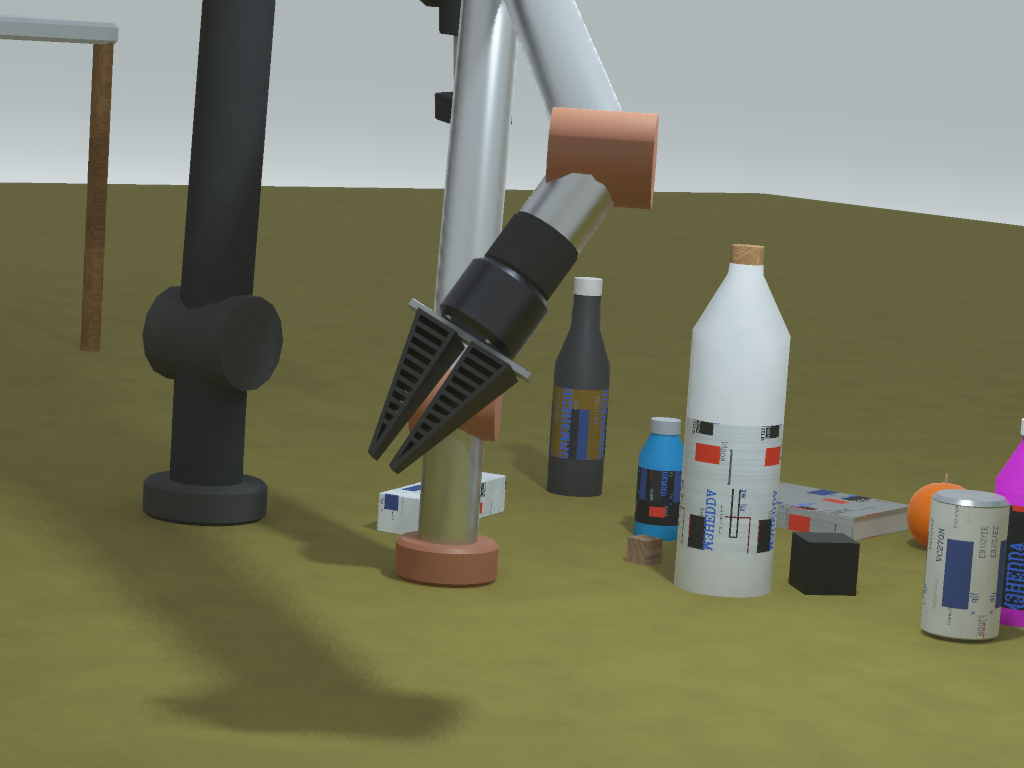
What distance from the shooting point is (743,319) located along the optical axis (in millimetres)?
2393

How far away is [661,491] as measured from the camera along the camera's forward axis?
265.9 centimetres

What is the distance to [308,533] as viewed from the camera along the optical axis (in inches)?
101.86

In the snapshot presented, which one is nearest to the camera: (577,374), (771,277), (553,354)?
(577,374)

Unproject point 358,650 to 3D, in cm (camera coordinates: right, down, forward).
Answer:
(-12.0, 20.9, 212.4)

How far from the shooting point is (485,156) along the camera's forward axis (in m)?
2.402

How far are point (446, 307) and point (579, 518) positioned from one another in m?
0.857

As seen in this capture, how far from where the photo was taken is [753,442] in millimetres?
2401

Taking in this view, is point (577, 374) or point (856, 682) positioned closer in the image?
point (856, 682)

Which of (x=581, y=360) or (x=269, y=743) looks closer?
(x=269, y=743)

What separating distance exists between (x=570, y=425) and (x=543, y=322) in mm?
1697

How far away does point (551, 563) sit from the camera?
99.13 inches

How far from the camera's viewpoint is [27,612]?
2181 millimetres

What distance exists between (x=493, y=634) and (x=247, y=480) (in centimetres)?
51.8

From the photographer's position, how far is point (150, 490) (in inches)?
102.68

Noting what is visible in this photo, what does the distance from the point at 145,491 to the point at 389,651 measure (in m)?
0.565

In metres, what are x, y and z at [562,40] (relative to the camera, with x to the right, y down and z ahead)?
(0.039, -0.267, 2.103)
